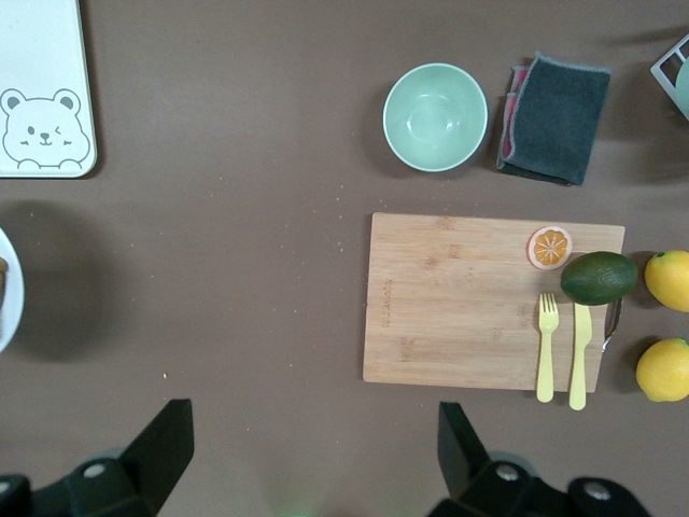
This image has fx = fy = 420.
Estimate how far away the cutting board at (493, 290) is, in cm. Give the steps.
True size ≈ 23.7 cm
Edge pixels: (488, 388), (497, 219)
Size in pixels = √((497 - 488)² + (388 - 219)²) = 169 px
Distance = focal length × true size / size in pixels = 420 × 23.7 / 169 = 58.9 cm
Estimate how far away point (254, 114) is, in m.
0.534
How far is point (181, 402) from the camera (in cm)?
14.2
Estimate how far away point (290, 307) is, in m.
0.584
